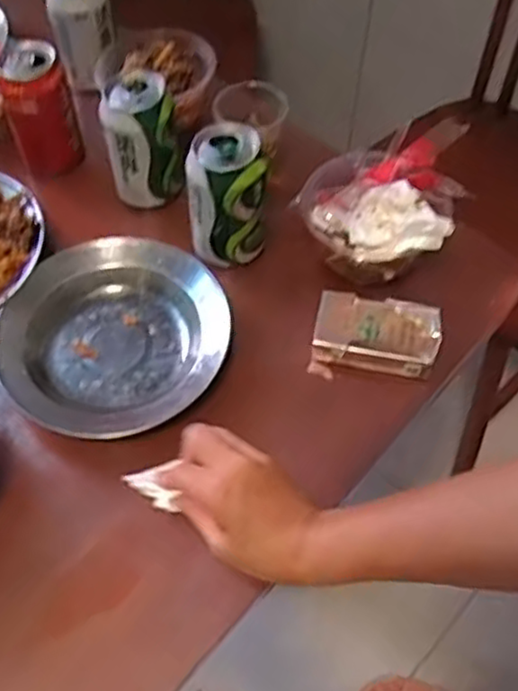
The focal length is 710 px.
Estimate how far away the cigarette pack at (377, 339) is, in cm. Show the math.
Endpoints: (315, 322), (440, 345)
Actual size ≈ 10.4 cm
Size in pixels = √((440 - 315)² + (345 - 322)²) = 127 px
Distance = focal length · actual size / size in pixels = 710 · 10.4 / 127 = 58.1 cm
